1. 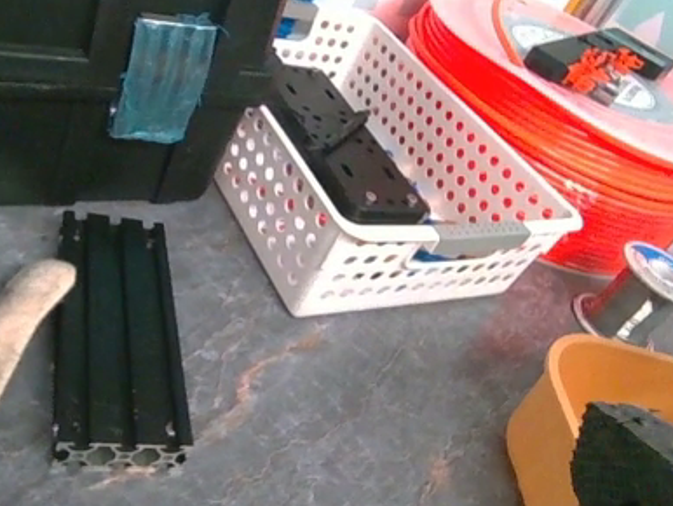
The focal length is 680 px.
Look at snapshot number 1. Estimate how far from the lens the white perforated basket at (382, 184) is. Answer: approximately 51.7cm
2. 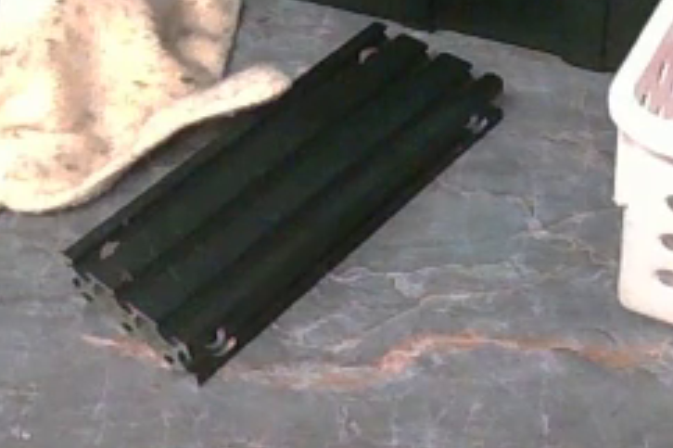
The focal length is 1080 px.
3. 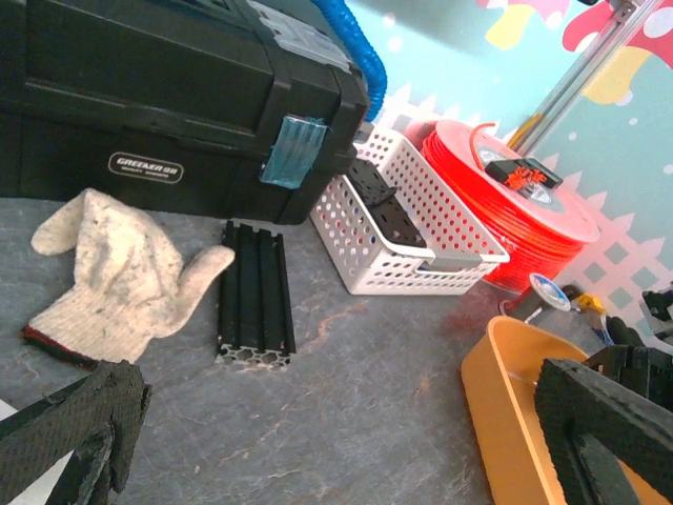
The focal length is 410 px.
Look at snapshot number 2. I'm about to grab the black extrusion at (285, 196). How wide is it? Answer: approximately 5.5cm
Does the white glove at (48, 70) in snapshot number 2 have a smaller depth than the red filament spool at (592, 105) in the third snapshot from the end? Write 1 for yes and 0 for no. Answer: 1
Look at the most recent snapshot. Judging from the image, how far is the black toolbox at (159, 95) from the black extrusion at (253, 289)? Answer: approximately 17.6cm
